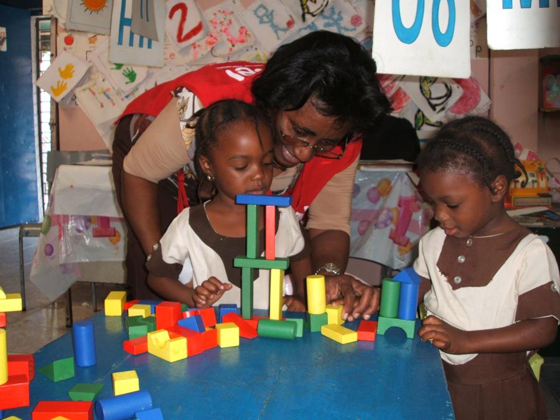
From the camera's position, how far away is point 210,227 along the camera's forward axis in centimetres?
142

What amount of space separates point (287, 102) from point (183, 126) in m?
0.28

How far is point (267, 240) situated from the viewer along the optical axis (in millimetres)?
1127

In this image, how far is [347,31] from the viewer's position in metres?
3.56

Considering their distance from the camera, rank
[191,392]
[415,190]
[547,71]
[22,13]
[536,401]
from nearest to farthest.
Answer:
[191,392], [536,401], [415,190], [547,71], [22,13]

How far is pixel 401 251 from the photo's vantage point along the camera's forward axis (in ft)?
8.86

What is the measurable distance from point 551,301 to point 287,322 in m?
0.58

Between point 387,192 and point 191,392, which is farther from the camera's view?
point 387,192

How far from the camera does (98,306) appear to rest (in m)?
3.40

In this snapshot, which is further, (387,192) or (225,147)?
(387,192)

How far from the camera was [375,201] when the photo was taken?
2729 millimetres

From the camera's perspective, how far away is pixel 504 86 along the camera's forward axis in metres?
3.43

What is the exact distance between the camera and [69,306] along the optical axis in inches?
115

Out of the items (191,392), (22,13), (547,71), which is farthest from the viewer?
(22,13)

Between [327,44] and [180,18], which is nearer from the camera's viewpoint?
[327,44]

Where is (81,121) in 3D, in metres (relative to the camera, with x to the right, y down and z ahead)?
(-1.44, -0.65, 3.98)

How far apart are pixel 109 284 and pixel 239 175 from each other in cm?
279

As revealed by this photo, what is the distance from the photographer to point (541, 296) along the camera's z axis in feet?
3.85

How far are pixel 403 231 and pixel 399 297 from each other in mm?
1621

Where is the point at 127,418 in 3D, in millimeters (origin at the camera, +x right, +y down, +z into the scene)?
(-203, 277, 726)

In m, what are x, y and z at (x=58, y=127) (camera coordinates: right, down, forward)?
(-1.63, -0.61, 4.02)

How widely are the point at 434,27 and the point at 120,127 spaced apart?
0.95 meters

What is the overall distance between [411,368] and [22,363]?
61 centimetres
